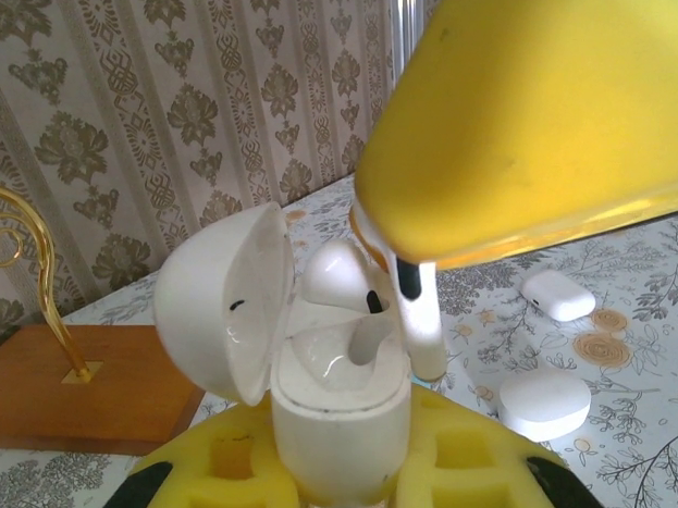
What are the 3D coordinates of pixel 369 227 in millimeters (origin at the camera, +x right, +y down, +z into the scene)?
(4, -4, 58)

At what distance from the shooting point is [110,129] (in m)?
0.46

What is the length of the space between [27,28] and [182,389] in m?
0.35

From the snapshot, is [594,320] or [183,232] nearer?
[594,320]

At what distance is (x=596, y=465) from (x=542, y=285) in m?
0.16

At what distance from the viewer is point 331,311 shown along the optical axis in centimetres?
7.3

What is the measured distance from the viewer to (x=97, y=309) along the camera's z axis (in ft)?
1.50

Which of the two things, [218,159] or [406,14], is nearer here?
[218,159]

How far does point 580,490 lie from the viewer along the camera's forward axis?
0.05m

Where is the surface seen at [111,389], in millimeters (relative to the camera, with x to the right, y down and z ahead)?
(-177, 106, 328)

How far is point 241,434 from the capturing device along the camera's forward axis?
0.07m

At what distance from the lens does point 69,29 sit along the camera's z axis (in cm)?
40.7

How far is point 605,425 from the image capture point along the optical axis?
273 millimetres

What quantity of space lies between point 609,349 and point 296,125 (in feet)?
1.63

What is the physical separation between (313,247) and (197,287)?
1.536ft

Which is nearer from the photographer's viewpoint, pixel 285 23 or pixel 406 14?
pixel 285 23

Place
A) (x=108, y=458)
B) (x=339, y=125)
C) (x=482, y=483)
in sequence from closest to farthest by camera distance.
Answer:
1. (x=482, y=483)
2. (x=108, y=458)
3. (x=339, y=125)

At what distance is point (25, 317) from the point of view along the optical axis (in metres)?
0.44

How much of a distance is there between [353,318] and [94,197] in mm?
480

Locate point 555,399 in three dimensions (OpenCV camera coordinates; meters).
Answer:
(0.138, 0.093, 0.267)

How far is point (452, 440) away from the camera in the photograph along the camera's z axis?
6.8 centimetres

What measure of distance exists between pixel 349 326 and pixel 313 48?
64.5 centimetres

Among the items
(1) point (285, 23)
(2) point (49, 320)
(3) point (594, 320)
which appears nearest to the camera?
(2) point (49, 320)
